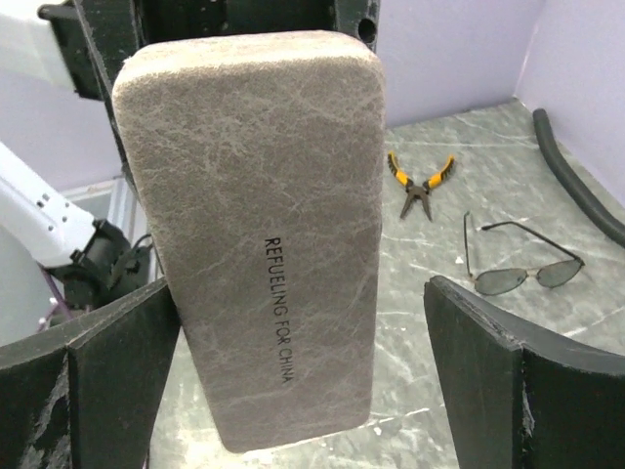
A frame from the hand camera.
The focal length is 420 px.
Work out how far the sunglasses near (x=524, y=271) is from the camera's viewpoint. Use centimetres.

56.8 centimetres

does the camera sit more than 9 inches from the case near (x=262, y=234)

no

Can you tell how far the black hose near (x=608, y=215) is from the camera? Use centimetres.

59.3 centimetres

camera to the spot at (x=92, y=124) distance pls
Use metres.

0.719 metres

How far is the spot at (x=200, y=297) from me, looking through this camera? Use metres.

0.128 metres

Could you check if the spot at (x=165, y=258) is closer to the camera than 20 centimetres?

yes

